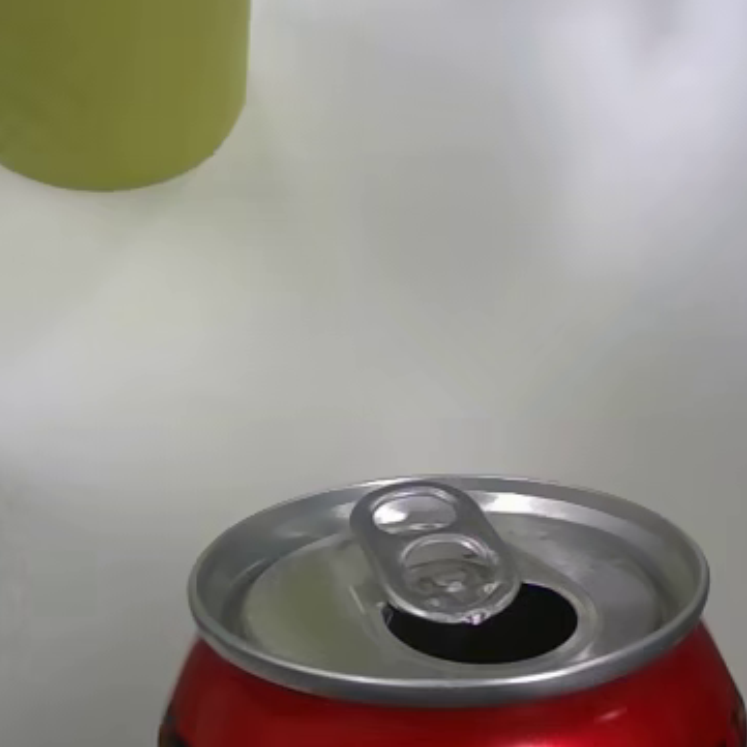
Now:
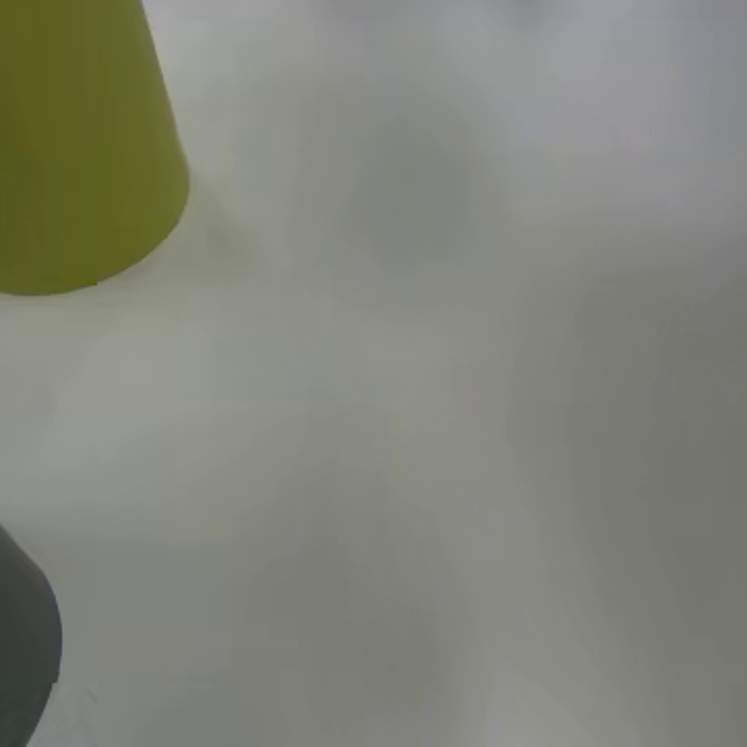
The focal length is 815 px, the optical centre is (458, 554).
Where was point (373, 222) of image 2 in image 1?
[425, 225]
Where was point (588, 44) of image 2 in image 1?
[696, 99]
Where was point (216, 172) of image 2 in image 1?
[274, 101]
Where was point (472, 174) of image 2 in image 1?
[540, 207]
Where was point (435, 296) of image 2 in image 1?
[465, 335]
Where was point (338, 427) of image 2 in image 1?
[330, 449]
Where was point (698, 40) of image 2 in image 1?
out of view
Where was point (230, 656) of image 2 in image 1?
[160, 667]
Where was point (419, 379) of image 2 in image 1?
[424, 423]
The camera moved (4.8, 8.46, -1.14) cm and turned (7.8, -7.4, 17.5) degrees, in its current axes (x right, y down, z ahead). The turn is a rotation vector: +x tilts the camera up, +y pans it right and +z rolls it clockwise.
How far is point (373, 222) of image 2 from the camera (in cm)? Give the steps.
Match in image 1: (425, 225)
Lens distortion: small
Corrected for the turn = (425, 225) rotated by (-7.8, 7.4, -17.5) degrees = (451, 356)
Shift in y = 356 − 222 = 134 px
Pixels from centre = 356 − 554 = -198 px
Depth = (focal length × move down − pixels from centre × move ahead) / shift = (815 × 8.46 − (-198) × (-1.14)) / 134 = (6894.9 − 225.72) / 134 = 6669.18 / 134 = 49.8 cm
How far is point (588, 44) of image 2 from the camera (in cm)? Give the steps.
Match in image 1: (696, 99)
Lens distortion: small
Corrected for the turn = (696, 99) rotated by (-7.8, 7.4, -17.5) degrees = (663, 158)
Shift in y = 158 − 44 = 114 px
Pixels from centre = 158 − 554 = -396 px
Depth = (focal length × move down − pixels from centre × move ahead) / shift = (815 × 8.46 − (-396) × (-1.14)) / 114 = (6894.9 − 451.44) / 114 = 6443.46 / 114 = 56.5 cm
